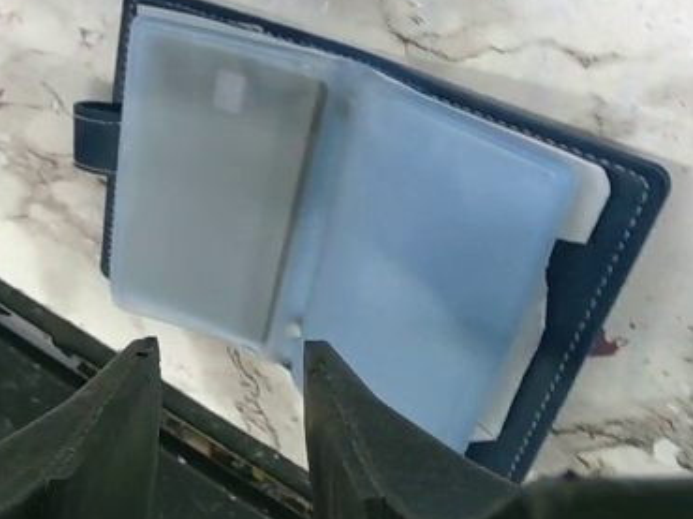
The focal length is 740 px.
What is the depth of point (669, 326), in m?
0.18
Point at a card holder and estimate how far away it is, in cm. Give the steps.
Pixel: (309, 190)
Edges: (278, 361), (407, 67)
Span in the image = sqrt((407 - 278)^2 + (361 - 67)^2) = 321 px
Physical span: about 9.6 cm
Distance from the camera = focal length * physical span / span in the image = 740 * 9.6 / 321 = 22.1 cm
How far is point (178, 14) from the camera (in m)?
0.20
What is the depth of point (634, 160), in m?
0.15
